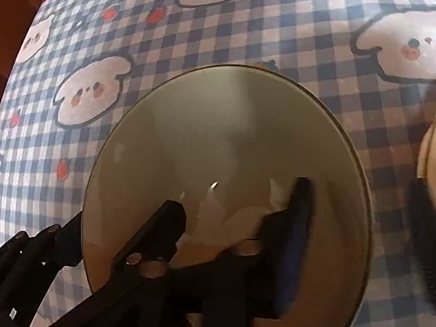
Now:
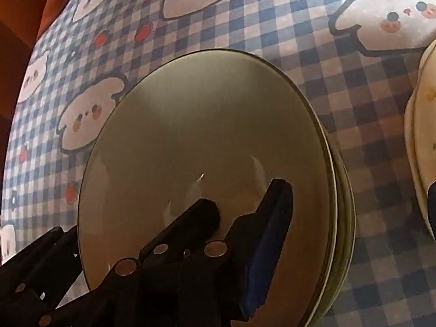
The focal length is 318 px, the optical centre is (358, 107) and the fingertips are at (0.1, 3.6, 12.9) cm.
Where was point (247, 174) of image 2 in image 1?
[263, 189]
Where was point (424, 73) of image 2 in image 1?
out of view
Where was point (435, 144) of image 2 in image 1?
out of view
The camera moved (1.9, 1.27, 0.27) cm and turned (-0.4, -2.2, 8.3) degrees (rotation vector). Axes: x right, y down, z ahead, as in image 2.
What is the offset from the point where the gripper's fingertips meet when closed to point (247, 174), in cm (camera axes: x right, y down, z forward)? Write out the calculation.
Same point in image 1: (263, 189)
Lens distortion: small
With the camera's turn undone = (263, 189) rotated by (0.4, 2.2, -8.3) degrees = (289, 198)
Disparity in x = 289 - 247 = 42 px
Pixels from centre = 289 - 358 = -69 px
Depth = (focal length * move right - pixels from centre * move ahead) / disparity = (318 * 1.9 - (-69) * 0.27) / 42 = (604.2 - (-18.63)) / 42 = 622.83 / 42 = 14.8 cm
Right of the camera ≈ -5.5 cm
Down from the camera ≈ 3.3 cm
From the fingertips = (right, down, depth) - fingertips = (-5.5, 3.3, 14.8) - (0.1, 3.6, 12.9) = (-5.6, -0.3, 1.9) cm
Would the fingertips close on that exact spot? no
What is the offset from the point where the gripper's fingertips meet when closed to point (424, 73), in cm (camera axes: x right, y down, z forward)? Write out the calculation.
Same point in image 1: out of view, so can't triangulate
Depth by eye ≈ 17.7 cm
Right of the camera = (x - centre x) * depth / focal length = (424 - 358) * 17.7 / 318 = 3.7 cm
Down from the camera = (y - centre y) * depth / focal length = (73 - 107) * 17.7 / 318 = -1.9 cm
From the fingertips = (right, down, depth) - fingertips = (3.7, -1.9, 17.7) - (0.1, 3.6, 12.9) = (3.6, -5.5, 4.8) cm
Would the fingertips close on that exact spot? no
